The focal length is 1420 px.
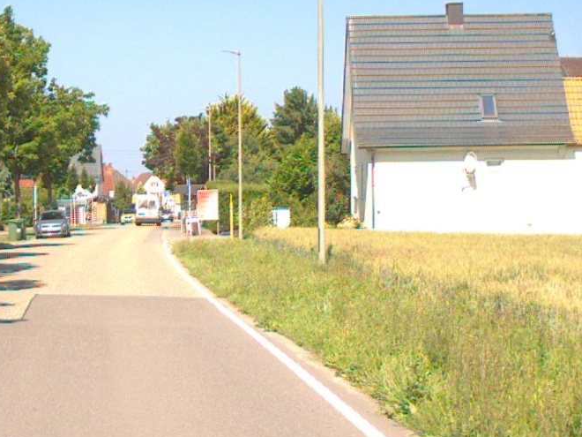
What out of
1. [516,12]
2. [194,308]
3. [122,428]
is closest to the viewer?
[122,428]

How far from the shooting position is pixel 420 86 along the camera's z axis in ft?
215

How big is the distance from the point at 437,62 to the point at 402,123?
3.81 metres

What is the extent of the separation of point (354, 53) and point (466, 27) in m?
5.37

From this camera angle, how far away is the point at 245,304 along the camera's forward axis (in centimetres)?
2156

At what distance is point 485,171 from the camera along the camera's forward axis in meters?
64.1

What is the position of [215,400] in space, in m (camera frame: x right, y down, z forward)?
(-0.60, 1.37, 11.26)

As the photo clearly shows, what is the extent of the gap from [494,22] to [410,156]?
816cm

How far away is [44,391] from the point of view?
11573 mm

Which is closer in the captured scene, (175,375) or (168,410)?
(168,410)

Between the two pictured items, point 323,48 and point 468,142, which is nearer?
point 323,48

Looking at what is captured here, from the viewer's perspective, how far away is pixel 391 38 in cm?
6678

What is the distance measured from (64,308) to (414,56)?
154 feet

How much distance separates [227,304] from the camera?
22.7 meters

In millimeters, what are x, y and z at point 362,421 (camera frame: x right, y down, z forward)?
(508, 1384, 10336)

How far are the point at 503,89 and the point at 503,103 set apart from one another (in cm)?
68

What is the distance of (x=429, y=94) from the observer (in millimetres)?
65312

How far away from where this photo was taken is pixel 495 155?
210 ft

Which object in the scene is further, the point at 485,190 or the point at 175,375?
the point at 485,190

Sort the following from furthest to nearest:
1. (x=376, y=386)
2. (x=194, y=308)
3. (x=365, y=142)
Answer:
(x=365, y=142) → (x=194, y=308) → (x=376, y=386)

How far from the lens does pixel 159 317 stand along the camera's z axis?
20016mm

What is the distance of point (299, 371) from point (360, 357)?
64 centimetres

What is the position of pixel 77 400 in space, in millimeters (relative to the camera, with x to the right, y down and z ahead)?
(-1675, 1365, 11096)
